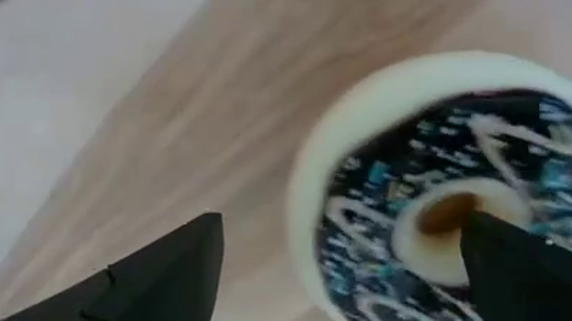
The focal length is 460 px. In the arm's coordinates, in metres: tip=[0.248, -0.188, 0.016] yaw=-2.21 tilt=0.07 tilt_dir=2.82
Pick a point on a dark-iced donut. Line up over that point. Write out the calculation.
Dark-iced donut: at (458, 203)
Where the gripper would land: (346, 234)
Offset right in the picture ~ 0.024 m
Offset up in the picture ~ 0.011 m
Picture right, in the arm's axes = (cos(yaw), sin(yaw)) = (cos(-2.21), sin(-2.21)) = (-0.597, -0.803)
Picture up, in the arm's axes = (-sin(yaw), cos(yaw)) = (0.803, -0.597)
Move = offset right * picture right + offset up * picture up = 0.024 * (-0.597, -0.803) + 0.011 * (0.803, -0.597) = (-0.005, -0.026) m
Target = tip + move = (0.248, -0.188) + (-0.005, -0.026) = (0.243, -0.214) m
Distance to move = sqrt((-0.005)**2 + (-0.026)**2) = 0.026 m
Lined up already (within 0.02 m)? 0.026 >= 0.02, so no
